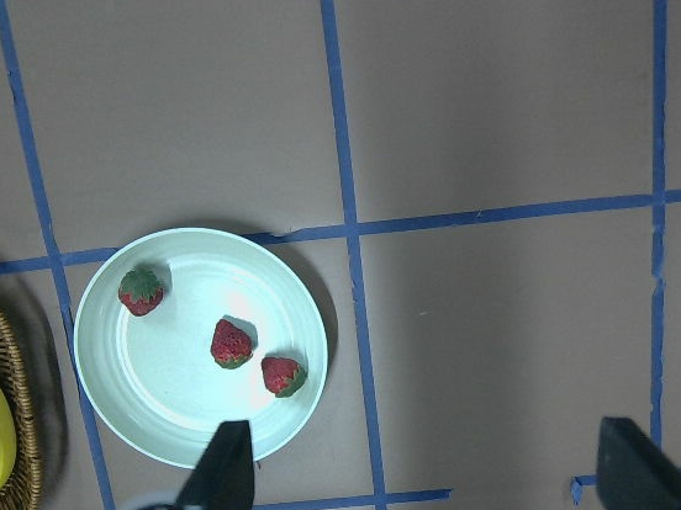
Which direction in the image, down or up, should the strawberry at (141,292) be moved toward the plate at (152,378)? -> down
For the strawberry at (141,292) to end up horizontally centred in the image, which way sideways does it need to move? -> right
